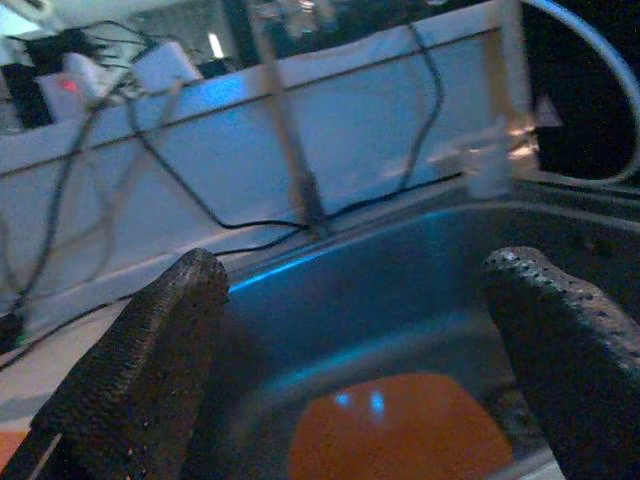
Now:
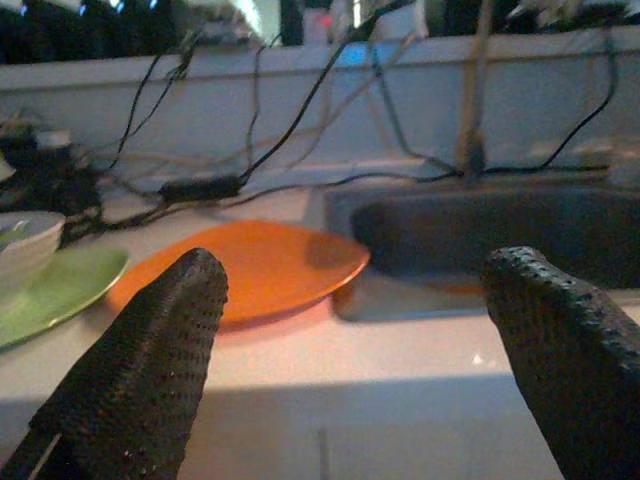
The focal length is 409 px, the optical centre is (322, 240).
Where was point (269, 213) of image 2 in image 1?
[35, 377]
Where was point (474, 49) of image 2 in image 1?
[265, 81]
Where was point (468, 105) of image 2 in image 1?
[284, 147]
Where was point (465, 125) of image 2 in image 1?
[289, 170]
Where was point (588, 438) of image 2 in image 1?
on the gripper
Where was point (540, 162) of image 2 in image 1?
[396, 185]
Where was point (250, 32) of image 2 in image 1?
out of view
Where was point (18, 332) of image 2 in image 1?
out of view
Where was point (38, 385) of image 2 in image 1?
out of view
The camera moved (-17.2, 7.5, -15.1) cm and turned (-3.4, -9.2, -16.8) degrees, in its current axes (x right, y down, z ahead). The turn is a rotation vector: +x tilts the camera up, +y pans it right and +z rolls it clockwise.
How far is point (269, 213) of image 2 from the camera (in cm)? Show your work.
In image 1: (35, 377)
Lens distortion: small
Corrected for the turn = (35, 377) rotated by (3.4, 9.2, 16.8) degrees = (105, 269)
Disparity in x = 105 - 269 = -164 px
Pixels from centre = 105 - 322 = -217 px
Depth = (focal length · move right - pixels from centre · move ahead) / disparity = (409 · (-17.2) - (-217) · (-15.1)) / (-164) = (-7034.8 - 3276.7) / (-164) = -10311.5 / (-164) = 62.9 cm
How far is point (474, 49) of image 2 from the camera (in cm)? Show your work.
In image 1: (265, 81)
Lens distortion: small
Corrected for the turn = (265, 81) rotated by (3.4, 9.2, 16.8) degrees = (383, 52)
Disparity in x = 383 - 474 = -91 px
Pixels from centre = 383 - 322 = 61 px
Depth = (focal length · move right - pixels from centre · move ahead) / disparity = (409 · (-17.2) - 61 · (-15.1)) / (-91) = (-7034.8 - (-921.1)) / (-91) = -6113.7 / (-91) = 67.2 cm
